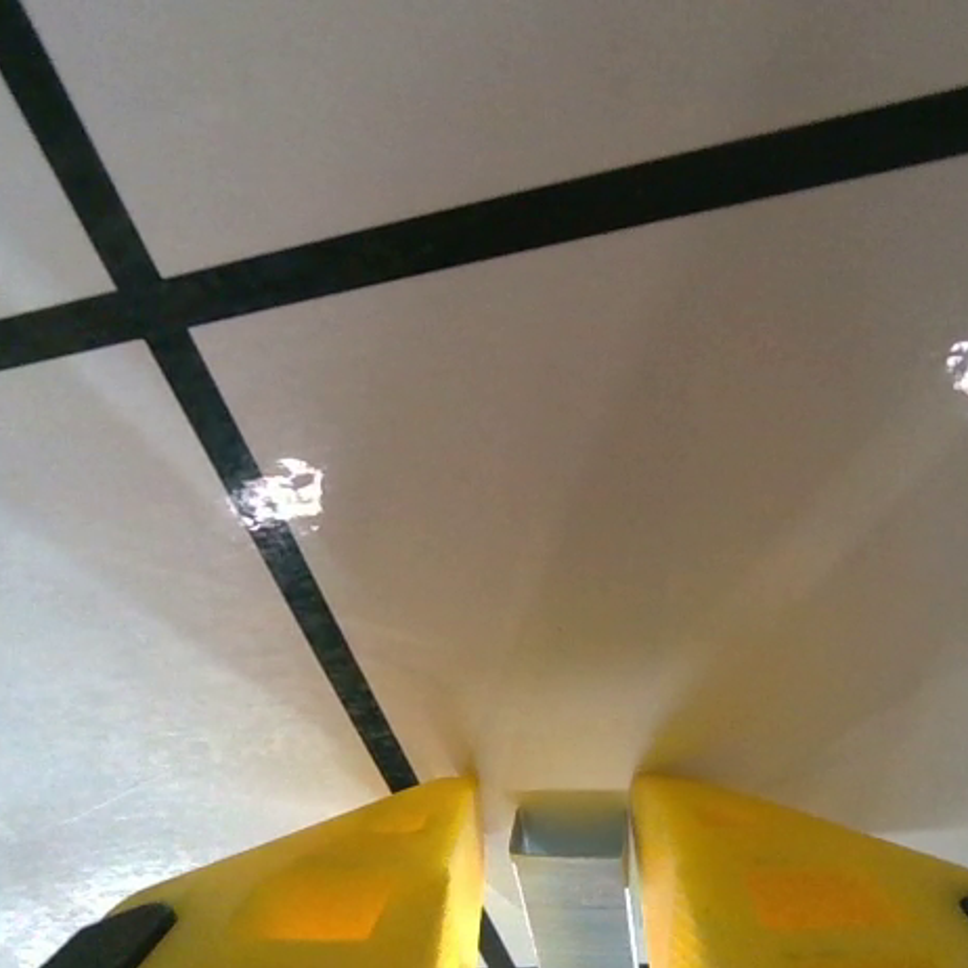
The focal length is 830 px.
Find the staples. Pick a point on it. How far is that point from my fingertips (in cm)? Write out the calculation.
Where the fingertips would meet: at (560, 817), depth ≈ 9.3 cm
Staples: at (577, 902), depth ≈ 9.2 cm
Ahead = object depth - fingertip depth = 9.2 - 9.3 = -0.1 cm
Right of the fingertips ≈ 0.2 cm
Down from the fingertips ≈ 0.9 cm
Straight-line distance = sqrt(ahead^2 + right^2 + down^2) = sqrt((-0.1)^2 + 0.2^2 + 0.9^2) = 0.9 cm
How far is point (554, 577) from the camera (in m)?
0.07
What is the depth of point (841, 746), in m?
0.08
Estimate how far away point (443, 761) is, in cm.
9.1
